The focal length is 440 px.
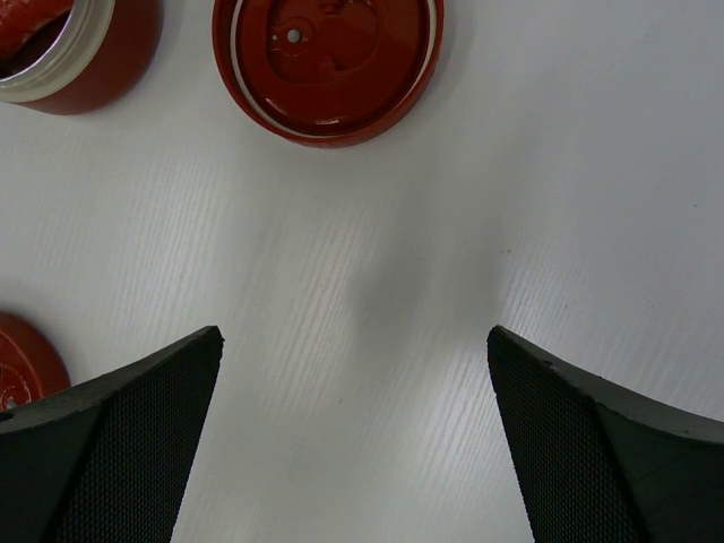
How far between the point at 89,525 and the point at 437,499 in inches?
8.02

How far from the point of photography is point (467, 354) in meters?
0.234

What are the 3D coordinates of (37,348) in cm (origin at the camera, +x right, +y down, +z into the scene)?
(-19.9, 4.5, 26.9)

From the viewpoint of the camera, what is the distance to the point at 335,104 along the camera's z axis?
0.227m

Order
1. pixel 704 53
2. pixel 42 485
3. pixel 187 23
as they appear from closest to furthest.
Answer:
pixel 42 485, pixel 704 53, pixel 187 23

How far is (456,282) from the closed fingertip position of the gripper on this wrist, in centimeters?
10.0

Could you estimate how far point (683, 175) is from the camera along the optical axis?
210mm

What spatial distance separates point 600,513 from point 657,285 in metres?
0.173

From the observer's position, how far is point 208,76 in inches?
9.68

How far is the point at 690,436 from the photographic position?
6.5 centimetres

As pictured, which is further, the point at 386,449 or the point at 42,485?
the point at 386,449

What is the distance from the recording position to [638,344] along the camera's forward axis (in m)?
0.219

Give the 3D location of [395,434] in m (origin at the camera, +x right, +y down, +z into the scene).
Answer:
(0.018, 0.088, 0.244)

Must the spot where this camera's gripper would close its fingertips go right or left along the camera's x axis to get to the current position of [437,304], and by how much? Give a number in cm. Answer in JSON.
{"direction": "right", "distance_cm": 4.3}

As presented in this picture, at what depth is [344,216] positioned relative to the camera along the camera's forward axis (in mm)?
239

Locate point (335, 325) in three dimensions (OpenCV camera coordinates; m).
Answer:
(-0.015, 0.027, 0.245)

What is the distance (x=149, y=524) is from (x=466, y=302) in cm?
17.3

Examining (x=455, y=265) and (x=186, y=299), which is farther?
(x=186, y=299)

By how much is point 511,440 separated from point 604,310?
12.6cm

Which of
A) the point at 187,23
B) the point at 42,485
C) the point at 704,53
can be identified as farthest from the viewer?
the point at 187,23

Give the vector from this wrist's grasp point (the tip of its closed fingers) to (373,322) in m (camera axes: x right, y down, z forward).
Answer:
(0.010, 0.006, 0.092)

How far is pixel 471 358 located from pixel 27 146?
0.292 metres

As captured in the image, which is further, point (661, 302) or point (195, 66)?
point (195, 66)

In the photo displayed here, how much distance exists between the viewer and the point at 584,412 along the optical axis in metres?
0.086

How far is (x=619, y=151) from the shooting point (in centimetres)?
21.4

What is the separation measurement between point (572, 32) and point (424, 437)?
0.720ft

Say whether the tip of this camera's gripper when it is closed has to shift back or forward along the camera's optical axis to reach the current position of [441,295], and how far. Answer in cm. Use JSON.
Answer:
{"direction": "forward", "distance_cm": 8.5}
